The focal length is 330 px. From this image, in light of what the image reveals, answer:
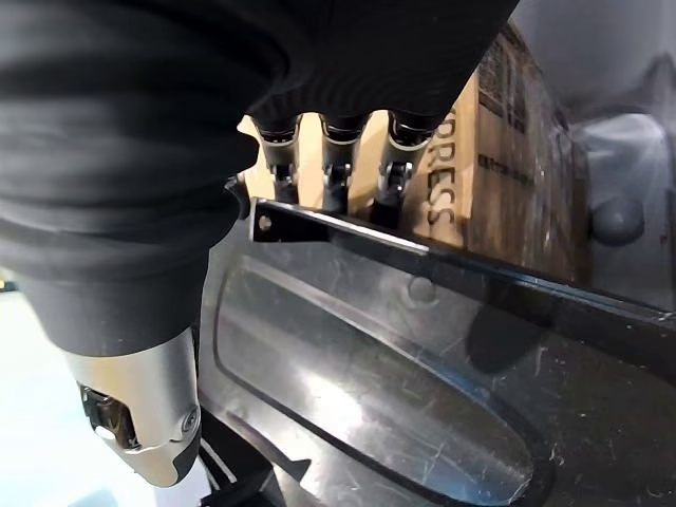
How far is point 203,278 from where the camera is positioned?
0.07m

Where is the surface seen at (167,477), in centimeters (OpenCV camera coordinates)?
(-4.5, 6.1, 9.7)

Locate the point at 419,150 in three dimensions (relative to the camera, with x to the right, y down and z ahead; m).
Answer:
(0.038, -0.046, 0.129)

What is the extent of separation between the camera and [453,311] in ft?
0.44

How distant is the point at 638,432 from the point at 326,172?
13.9 centimetres

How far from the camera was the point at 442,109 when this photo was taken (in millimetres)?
94

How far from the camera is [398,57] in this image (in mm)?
67

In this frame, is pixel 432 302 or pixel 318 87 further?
pixel 432 302

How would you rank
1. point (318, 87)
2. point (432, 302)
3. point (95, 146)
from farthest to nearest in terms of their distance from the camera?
point (432, 302) → point (318, 87) → point (95, 146)

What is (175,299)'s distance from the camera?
0.07m

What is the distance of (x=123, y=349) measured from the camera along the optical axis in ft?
0.22

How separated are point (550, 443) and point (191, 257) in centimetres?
12.4

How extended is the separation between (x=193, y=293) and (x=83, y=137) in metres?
0.04

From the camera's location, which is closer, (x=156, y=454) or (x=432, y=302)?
(x=156, y=454)

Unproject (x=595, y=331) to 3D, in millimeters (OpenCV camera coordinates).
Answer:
(83, 19, 101)

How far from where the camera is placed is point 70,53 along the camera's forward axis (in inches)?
1.45

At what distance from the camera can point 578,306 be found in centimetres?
10.4

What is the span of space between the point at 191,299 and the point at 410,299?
98 mm

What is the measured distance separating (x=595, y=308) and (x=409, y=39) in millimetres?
95

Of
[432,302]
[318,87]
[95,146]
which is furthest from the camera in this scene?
[432,302]

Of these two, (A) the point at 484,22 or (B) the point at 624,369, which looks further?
(B) the point at 624,369

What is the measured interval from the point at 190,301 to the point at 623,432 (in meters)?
0.13

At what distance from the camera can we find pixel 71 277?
0.177 ft
